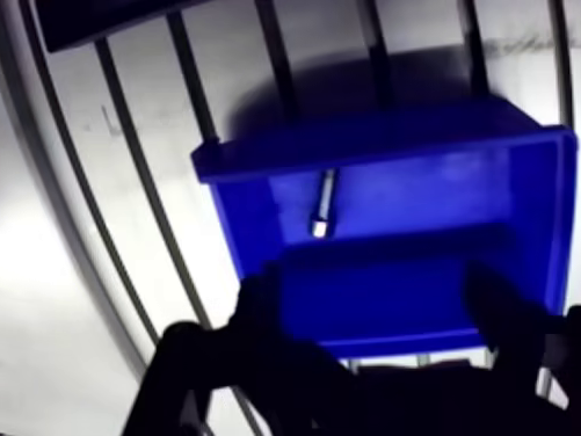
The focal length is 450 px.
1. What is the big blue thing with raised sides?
A plastic bin
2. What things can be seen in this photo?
There is a blue bin with a small metal bolt-like piece in it, a pale surface with dark bars across it, part of another dark blue object at the top, and the dark gripper.
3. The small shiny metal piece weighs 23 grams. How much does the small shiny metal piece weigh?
It weighs 23 grams.
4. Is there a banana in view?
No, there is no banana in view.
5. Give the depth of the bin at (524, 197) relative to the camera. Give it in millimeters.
204
